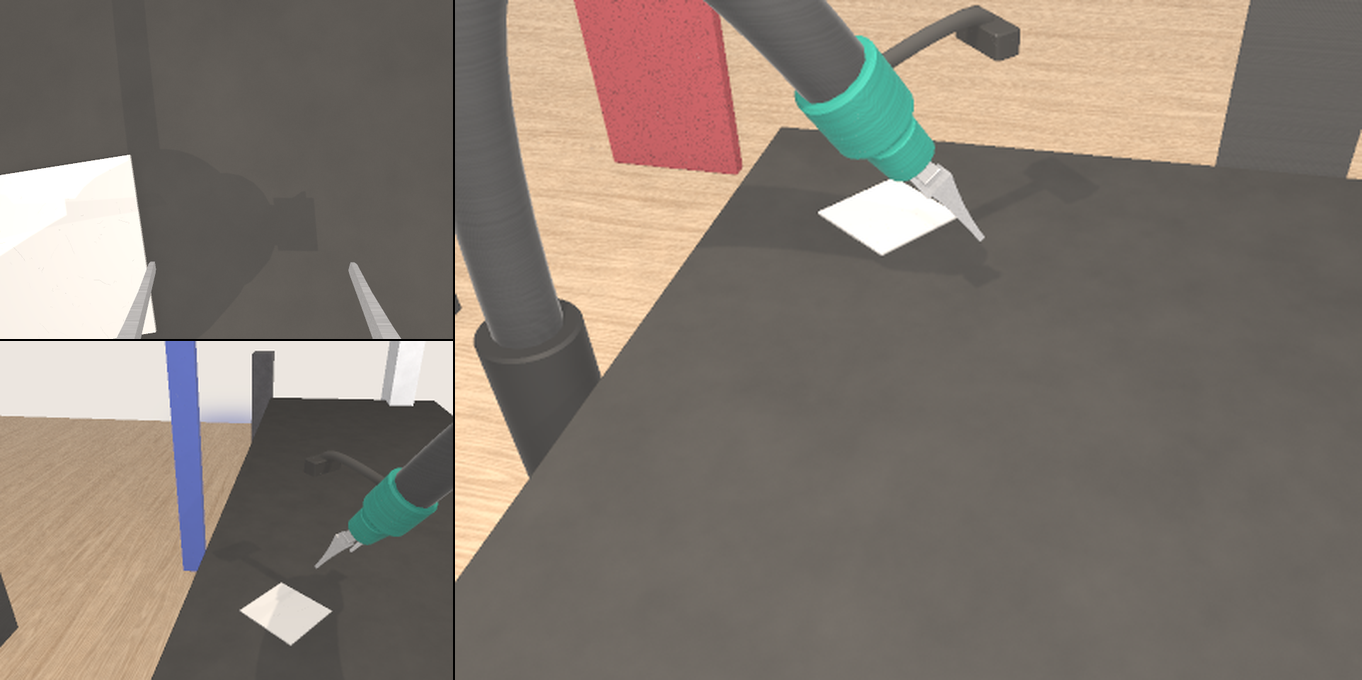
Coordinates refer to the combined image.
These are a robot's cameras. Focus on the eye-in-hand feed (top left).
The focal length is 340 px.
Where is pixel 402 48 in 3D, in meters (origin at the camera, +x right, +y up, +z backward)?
(0.104, 0.072, -0.201)

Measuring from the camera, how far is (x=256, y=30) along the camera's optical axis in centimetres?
20.3

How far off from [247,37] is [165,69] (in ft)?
0.171

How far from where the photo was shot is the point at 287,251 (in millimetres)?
198

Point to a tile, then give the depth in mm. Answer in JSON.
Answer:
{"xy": [71, 252], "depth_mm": 197}

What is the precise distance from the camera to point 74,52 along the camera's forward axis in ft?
0.669

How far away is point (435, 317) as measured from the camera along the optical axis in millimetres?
195

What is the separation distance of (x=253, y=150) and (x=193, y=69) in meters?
0.060

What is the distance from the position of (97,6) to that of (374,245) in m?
0.216

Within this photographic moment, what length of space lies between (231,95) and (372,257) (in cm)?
12.5

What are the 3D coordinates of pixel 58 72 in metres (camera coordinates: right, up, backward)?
(-0.100, 0.058, -0.204)

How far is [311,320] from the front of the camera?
0.196 meters

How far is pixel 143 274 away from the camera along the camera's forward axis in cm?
19.6

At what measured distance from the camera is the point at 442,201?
198 mm

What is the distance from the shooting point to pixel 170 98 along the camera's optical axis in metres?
0.202
